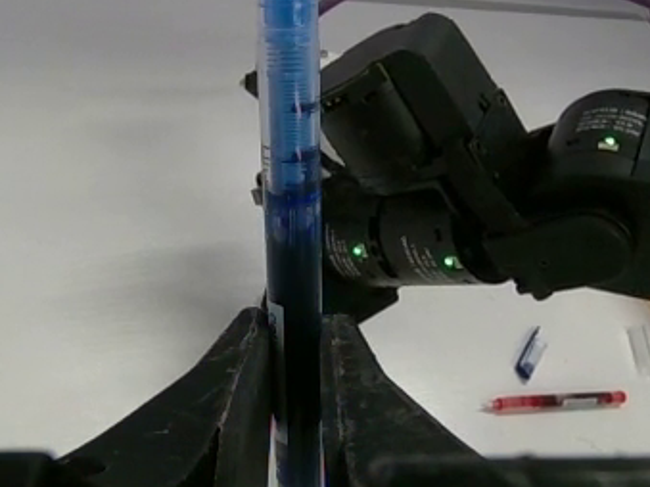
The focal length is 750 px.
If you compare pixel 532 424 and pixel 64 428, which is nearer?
pixel 64 428

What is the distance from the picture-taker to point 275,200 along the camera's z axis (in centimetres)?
12.3

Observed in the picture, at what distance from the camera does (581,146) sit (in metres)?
0.293

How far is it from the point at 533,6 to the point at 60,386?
691mm

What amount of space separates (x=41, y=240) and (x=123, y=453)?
429mm

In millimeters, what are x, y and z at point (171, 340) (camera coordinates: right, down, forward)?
(-95, 60, 466)

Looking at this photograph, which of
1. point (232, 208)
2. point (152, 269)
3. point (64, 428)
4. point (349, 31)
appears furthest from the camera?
point (349, 31)

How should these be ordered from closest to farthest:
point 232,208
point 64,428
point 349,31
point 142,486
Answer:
point 142,486
point 64,428
point 232,208
point 349,31

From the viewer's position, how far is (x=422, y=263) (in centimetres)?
34.3

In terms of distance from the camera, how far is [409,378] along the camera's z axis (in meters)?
0.506

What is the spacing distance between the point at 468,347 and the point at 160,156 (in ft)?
0.862

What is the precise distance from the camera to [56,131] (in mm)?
533

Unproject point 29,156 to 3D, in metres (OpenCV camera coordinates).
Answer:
(-0.202, -0.059, 0.511)

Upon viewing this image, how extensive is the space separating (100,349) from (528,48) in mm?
564

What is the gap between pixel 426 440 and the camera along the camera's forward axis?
0.083 metres

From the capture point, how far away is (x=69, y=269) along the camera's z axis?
472mm

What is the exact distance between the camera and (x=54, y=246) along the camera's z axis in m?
0.478

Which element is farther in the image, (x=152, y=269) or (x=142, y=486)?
(x=152, y=269)

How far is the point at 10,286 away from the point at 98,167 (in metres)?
0.112

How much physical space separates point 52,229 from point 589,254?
0.342 meters

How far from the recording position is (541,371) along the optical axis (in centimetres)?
54.6

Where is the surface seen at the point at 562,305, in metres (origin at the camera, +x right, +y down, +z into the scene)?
(0.188, 0.049, 0.591)

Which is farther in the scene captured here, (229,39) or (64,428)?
(229,39)
